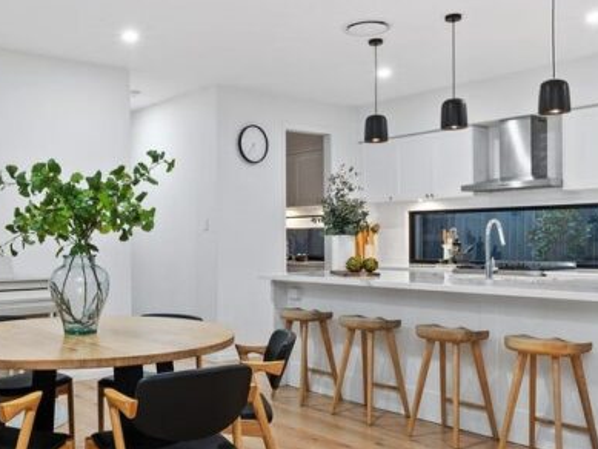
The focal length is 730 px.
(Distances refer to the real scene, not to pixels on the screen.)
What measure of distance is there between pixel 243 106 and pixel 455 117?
2807mm

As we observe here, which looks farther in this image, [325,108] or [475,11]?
[325,108]

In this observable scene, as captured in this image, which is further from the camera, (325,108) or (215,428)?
(325,108)

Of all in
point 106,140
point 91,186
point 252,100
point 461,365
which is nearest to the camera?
point 91,186

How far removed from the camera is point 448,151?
7361 mm

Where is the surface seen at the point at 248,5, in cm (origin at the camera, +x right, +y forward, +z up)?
(-33, 474, 142)

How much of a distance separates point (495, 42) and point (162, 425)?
14.6 feet

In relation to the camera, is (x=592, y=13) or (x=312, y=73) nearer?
(x=592, y=13)

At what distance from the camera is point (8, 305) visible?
478cm

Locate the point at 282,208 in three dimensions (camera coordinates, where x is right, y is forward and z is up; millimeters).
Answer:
(-182, 7439, 164)

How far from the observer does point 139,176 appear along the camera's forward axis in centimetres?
324

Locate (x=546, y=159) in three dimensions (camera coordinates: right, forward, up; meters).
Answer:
(2.09, 6.64, 0.56)

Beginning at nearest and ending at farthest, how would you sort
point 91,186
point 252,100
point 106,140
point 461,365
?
point 91,186
point 461,365
point 106,140
point 252,100

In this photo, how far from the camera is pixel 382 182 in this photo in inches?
313

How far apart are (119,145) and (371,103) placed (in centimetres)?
311

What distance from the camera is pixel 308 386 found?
5403 mm

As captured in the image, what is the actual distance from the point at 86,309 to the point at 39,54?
323 cm

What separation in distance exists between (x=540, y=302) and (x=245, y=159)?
11.7 feet

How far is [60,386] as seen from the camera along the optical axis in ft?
11.3

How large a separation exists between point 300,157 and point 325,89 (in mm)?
1320

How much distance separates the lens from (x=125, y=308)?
5978 millimetres

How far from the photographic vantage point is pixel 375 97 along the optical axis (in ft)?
23.7

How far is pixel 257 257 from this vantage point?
7202 mm
